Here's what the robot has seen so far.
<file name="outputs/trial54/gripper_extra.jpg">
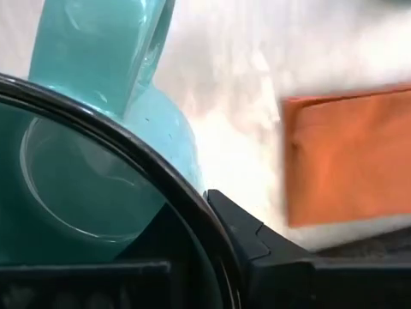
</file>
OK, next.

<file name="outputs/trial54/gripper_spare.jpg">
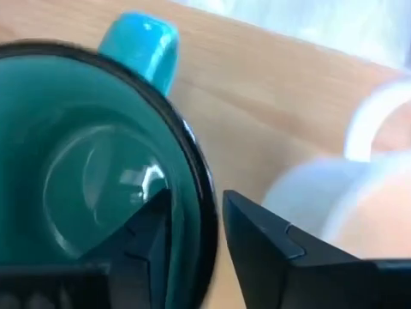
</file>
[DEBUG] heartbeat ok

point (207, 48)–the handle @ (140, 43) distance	80 millimeters.
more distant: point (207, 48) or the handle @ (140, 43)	Point (207, 48).
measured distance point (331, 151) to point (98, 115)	144 millimeters.
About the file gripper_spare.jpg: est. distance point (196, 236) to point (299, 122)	126 millimeters.
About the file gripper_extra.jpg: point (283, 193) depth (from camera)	263 millimeters.
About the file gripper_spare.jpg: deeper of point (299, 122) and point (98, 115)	Point (299, 122).
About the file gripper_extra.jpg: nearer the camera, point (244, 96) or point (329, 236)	Point (244, 96).
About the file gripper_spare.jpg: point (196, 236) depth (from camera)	85 millimeters.
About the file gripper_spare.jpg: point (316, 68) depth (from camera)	187 millimeters.
